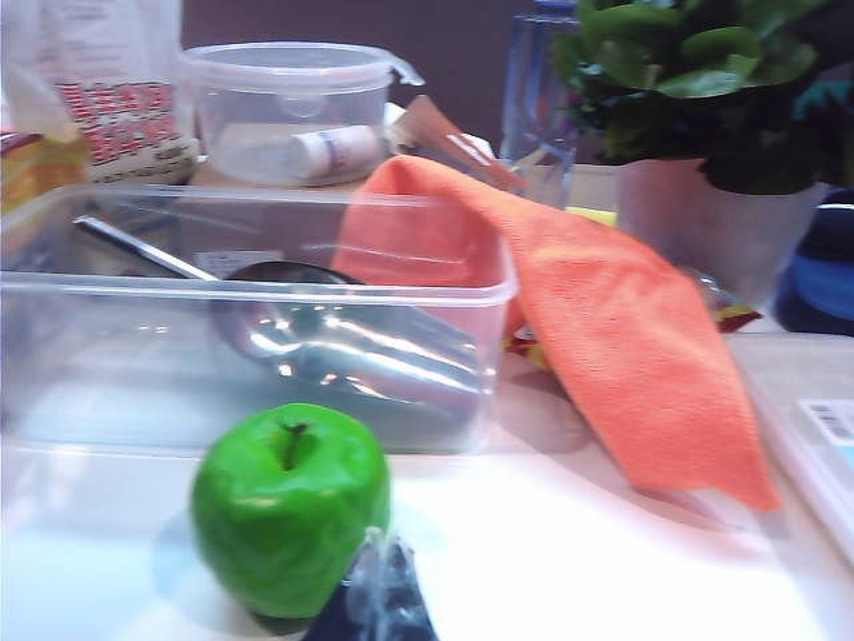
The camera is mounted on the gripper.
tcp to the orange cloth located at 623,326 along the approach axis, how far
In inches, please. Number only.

8.2

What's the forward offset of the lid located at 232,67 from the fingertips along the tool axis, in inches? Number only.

14.8

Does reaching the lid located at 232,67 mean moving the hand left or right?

left

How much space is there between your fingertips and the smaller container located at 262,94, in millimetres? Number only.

390

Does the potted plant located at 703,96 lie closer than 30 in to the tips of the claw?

Yes

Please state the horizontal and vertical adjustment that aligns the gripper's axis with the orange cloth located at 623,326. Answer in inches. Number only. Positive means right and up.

(+4.1, -3.4)

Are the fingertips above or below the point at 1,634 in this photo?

Above

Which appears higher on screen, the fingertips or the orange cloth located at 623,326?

The orange cloth located at 623,326

